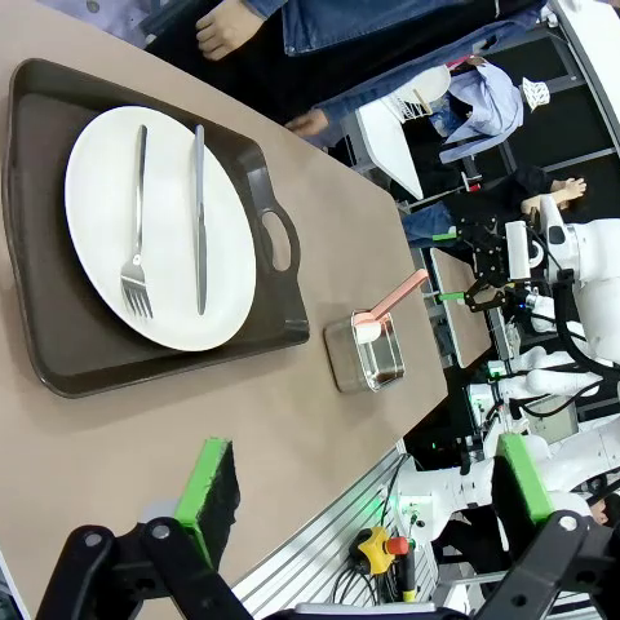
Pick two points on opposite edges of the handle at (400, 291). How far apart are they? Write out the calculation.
True size ≈ 10.7 cm
Edges: (373, 315), (425, 271)
Size in the image = √((425 - 373)² + (315 - 271)²) = 68 px
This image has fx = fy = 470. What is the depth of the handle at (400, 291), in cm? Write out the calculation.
Distance = focal length × true size / size in the image = 470 × 10.7 / 68 = 74.0 cm
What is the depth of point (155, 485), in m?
0.351
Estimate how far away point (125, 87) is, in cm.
42.5
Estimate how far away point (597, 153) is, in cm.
426.5
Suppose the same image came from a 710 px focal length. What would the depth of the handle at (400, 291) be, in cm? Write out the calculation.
Distance = focal length × true size / size in the image = 710 × 10.7 / 68 = 111.7 cm
